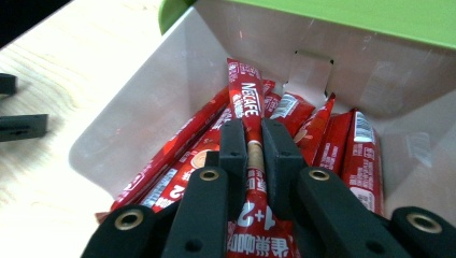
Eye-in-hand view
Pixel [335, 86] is 0.060 metres above the table.
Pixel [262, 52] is 0.074 metres above the table.
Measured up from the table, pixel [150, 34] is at 0.000 metres.
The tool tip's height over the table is 0.088 metres.
